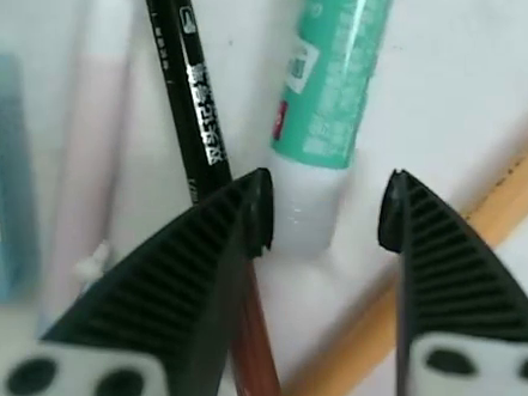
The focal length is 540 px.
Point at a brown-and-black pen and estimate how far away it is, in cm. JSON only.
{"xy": [180, 105], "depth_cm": 13.3}
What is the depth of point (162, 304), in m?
0.091
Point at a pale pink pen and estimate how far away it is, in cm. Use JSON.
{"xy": [91, 142], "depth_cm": 13.4}
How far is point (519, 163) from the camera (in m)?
0.139
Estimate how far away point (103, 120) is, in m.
0.133
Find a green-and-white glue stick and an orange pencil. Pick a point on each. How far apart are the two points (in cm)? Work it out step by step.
Green-and-white glue stick: at (337, 80), depth ≈ 12.6 cm
Orange pencil: at (510, 202), depth ≈ 13.7 cm
Offset across the image ≈ 5.4 cm
Depth offset = 13.7 - 12.6 = 1.1 cm
Straight-line distance = sqrt(offset across the image^2 + depth offset^2) = sqrt(5.4^2 + 1.1^2) = 5.5 cm
